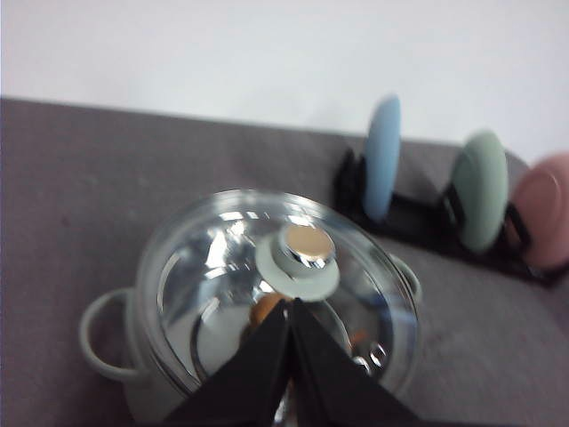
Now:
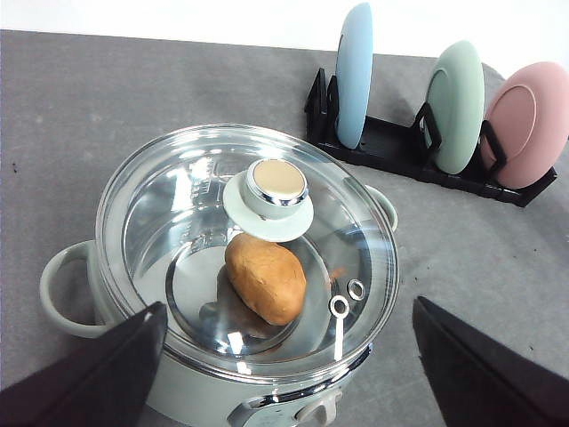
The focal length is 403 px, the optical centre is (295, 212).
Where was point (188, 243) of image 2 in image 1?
[216, 299]
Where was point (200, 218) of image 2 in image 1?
[229, 276]
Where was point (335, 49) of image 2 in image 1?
[365, 133]
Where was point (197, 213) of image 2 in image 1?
[227, 271]
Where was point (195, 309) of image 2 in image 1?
[215, 363]
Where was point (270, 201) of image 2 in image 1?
[299, 261]
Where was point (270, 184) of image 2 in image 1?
[300, 246]
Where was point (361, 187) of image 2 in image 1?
[385, 256]
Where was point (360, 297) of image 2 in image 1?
[381, 362]
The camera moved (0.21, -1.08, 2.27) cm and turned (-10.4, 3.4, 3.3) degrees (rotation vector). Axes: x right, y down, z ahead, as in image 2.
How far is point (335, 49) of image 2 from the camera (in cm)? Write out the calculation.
In image 1: (365, 133)
Lens distortion: small
Corrected for the turn = (365, 133) rotated by (10.4, -3.4, -3.3) degrees = (337, 51)
Shift in x = 337 − 335 = 2 px, too small to triangulate
Depth by eye ≈ 88.2 cm
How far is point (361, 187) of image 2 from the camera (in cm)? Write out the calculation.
In image 1: (385, 256)
Lens distortion: small
Corrected for the turn = (385, 256) rotated by (10.4, -3.4, -3.3) degrees = (360, 178)
Shift in y = 178 − 187 = -9 px, too small to triangulate
Depth by eye ≈ 39.5 cm
